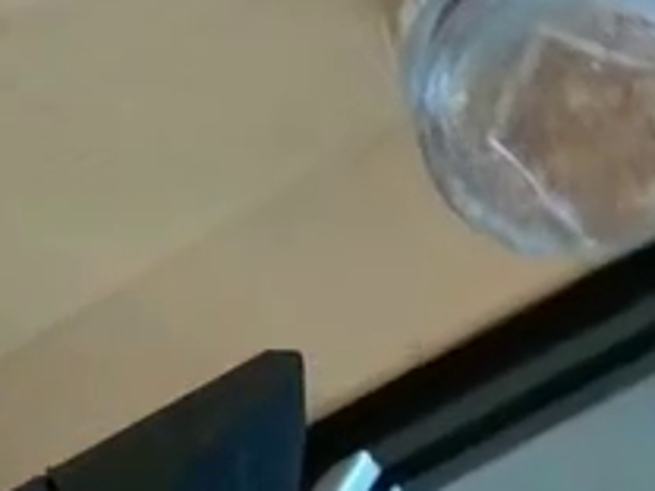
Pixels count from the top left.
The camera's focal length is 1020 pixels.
Q: Tell me the distance from the camera to the spot at (540,363).
A. 2 inches
B. 8 inches
C. 4 inches
D. 1 inch
A: B
Q: How far from the camera would you say the spot at (272,338) is?
A. 8 inches
B. 5 inches
C. 3 inches
D. 13 inches
A: A
Q: the spot at (102,102) further from lens than the spot at (492,291)
A. Yes
B. No
A: B
